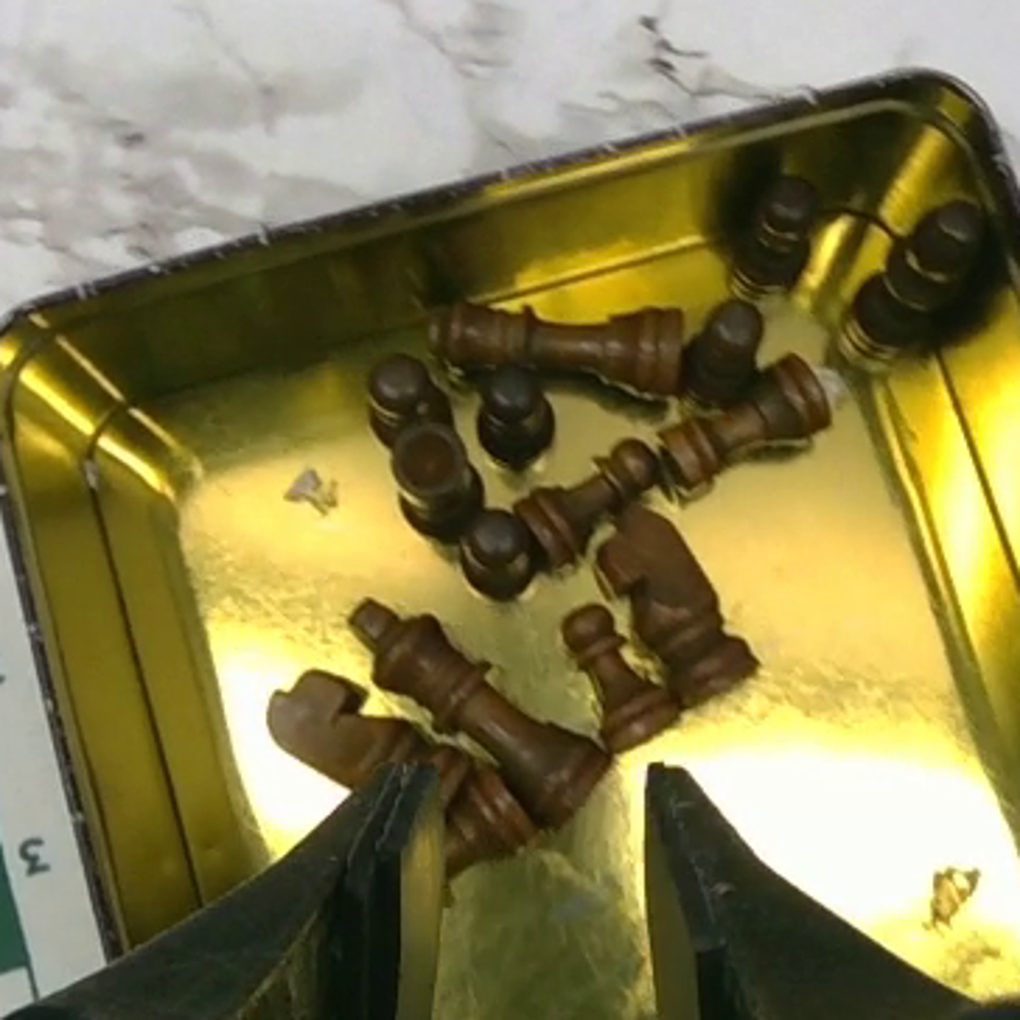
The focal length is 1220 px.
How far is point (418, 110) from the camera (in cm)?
25.4
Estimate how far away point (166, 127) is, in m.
0.251
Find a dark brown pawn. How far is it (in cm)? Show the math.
Position in the image: (637, 704)
Endpoints: (564, 621), (652, 737)
Size in the image = sqrt((652 - 564)^2 + (737 - 621)^2) = 146 px
Actual size ≈ 2.7 cm
Distance from the camera = focal length * actual size / size in the image = 1220 * 2.7 / 146 = 22.6 cm
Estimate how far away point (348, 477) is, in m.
0.239
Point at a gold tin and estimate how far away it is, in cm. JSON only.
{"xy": [956, 760], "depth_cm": 23.6}
